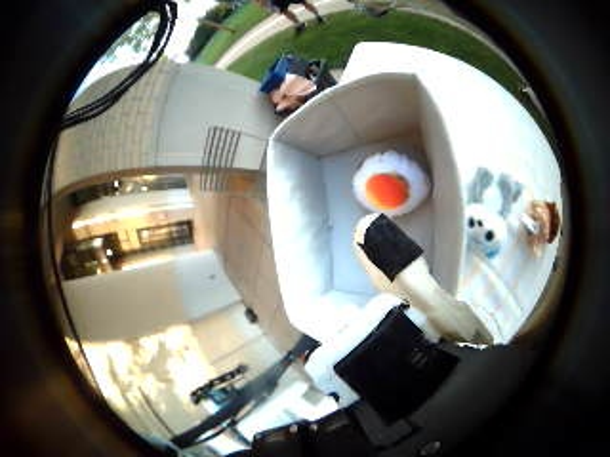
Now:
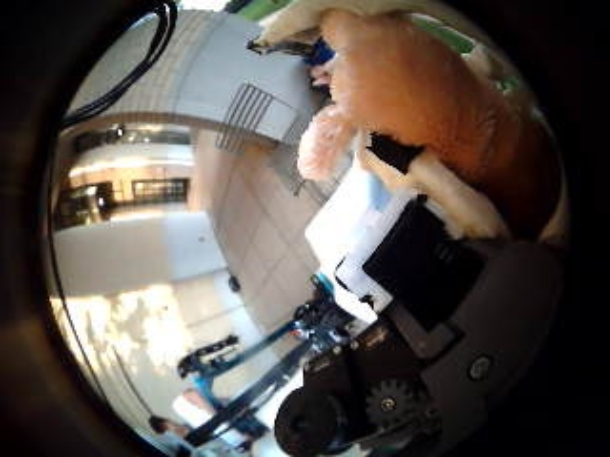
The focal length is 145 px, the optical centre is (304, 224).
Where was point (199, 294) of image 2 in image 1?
[217, 330]
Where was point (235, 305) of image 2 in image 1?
[255, 336]
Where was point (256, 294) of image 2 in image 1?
[272, 322]
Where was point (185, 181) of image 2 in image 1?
[189, 223]
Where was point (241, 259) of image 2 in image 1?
[252, 291]
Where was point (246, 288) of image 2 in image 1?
[263, 318]
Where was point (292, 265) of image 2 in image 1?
hidden
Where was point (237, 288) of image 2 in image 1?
[254, 319]
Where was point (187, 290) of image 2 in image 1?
[206, 327]
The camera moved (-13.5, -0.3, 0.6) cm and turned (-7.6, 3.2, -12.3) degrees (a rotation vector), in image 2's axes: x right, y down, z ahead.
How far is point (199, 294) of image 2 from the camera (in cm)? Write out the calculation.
Match in image 1: (217, 330)
Lens distortion: too large to triangulate
Depth ≈ 232.4 cm
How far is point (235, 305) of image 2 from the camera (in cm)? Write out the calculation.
Match in image 1: (255, 336)
Lens distortion: too large to triangulate
Depth ≈ 258.5 cm
